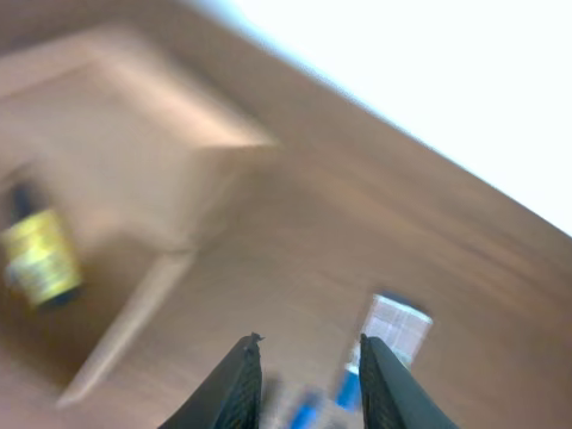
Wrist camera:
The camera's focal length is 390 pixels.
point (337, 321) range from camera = 43.7 cm.
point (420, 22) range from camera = 37.3 cm.
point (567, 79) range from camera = 34.3 cm.
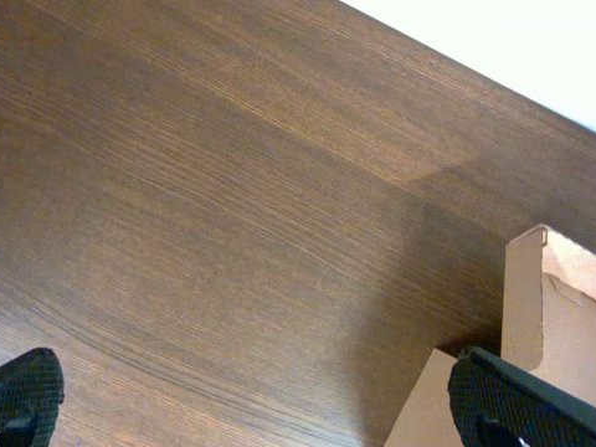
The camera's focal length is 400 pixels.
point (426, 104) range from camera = 42.6 cm.
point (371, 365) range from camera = 40.2 cm.
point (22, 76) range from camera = 35.9 cm.
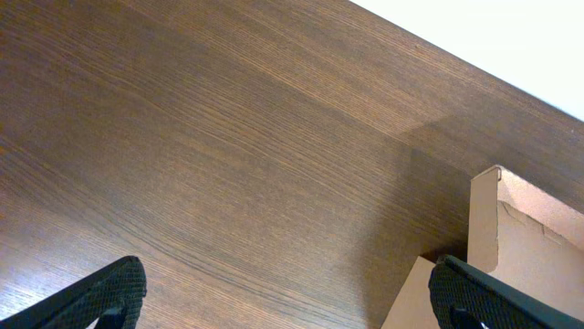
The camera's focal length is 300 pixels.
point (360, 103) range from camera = 40.5 cm.
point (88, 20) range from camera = 37.9 cm.
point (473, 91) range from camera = 42.0 cm.
